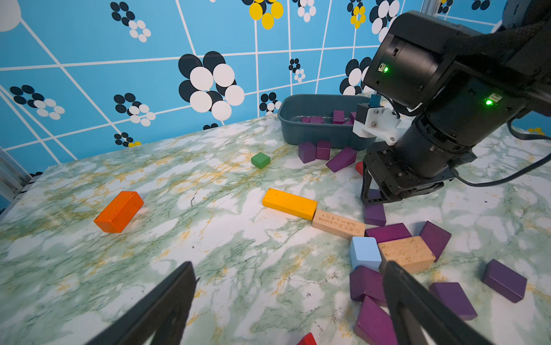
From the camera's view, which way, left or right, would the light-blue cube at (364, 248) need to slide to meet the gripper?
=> Left.
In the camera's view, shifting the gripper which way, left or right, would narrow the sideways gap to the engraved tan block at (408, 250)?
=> Right.
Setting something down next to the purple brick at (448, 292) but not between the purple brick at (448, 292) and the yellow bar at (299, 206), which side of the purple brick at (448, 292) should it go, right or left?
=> Right.
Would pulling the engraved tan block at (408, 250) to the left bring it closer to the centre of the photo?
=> Yes.
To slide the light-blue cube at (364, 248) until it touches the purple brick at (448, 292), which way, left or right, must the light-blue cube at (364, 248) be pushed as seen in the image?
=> Right.
